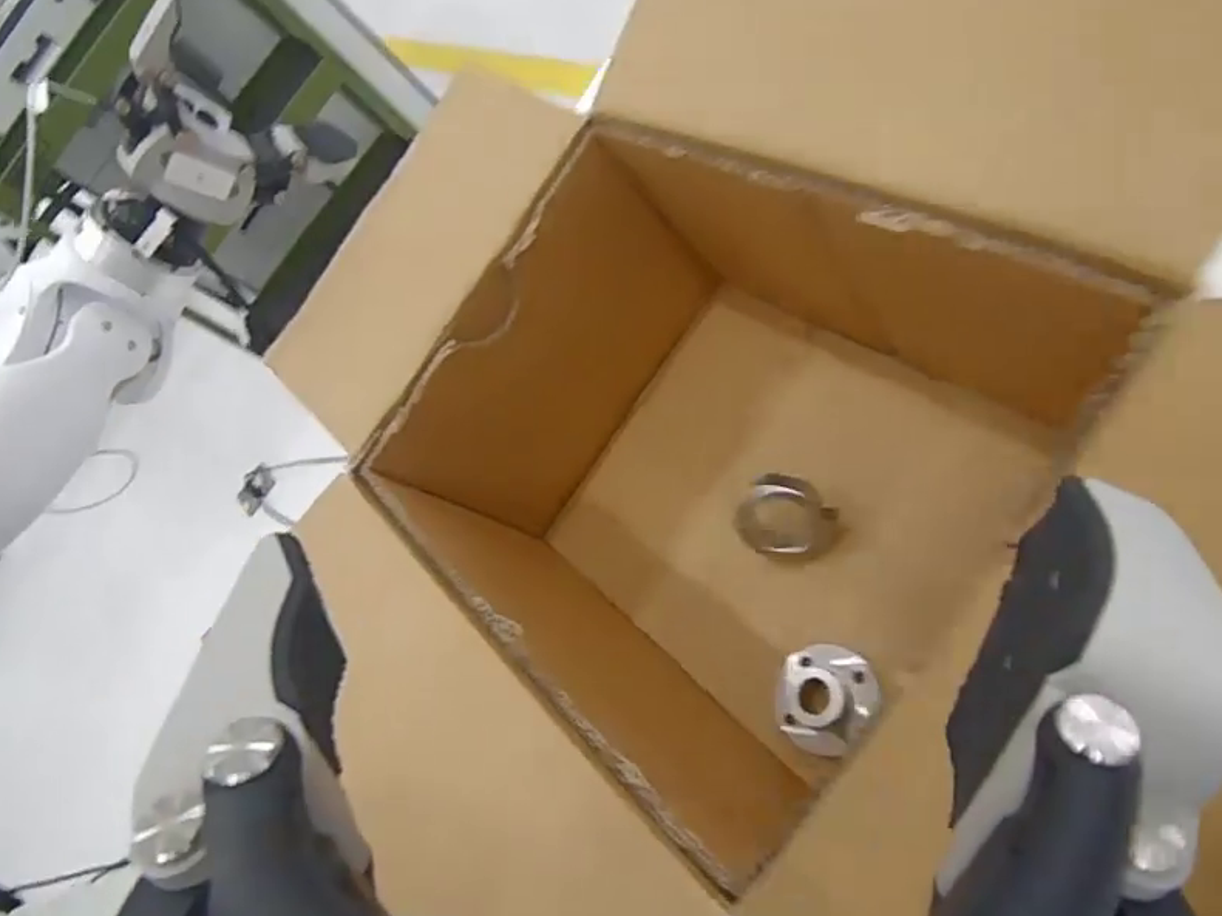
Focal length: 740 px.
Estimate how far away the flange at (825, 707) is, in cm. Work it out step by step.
Actual span ≈ 5.7 cm
Edge pixels: (816, 757), (838, 647)
Span in the image = √((838 - 816)² + (757 - 647)²) = 112 px
Depth = focal length × actual span / span in the image = 740 × 5.7 / 112 = 37.7 cm
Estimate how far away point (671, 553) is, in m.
0.463
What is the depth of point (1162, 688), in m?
0.074
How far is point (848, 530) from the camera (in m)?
0.405
